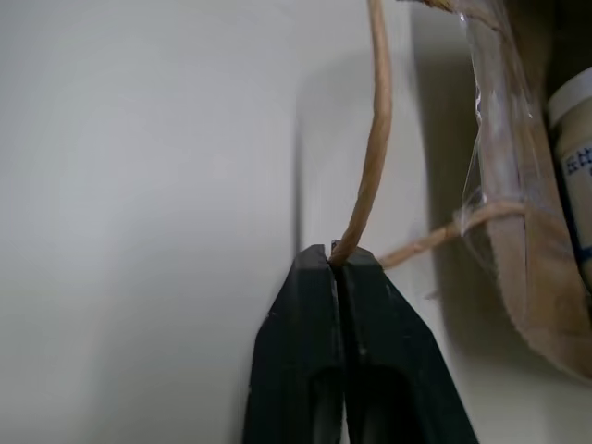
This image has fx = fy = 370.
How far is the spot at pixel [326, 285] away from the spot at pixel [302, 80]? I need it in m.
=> 0.077 metres or so.
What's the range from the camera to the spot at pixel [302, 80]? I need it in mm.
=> Roughly 121 millimetres.
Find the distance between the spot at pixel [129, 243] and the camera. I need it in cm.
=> It's roughly 9.1 centimetres from the lens.
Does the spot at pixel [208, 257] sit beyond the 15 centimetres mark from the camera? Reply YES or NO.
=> NO
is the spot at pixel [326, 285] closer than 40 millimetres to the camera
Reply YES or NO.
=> NO
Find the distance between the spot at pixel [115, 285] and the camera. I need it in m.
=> Maybe 0.088 metres.
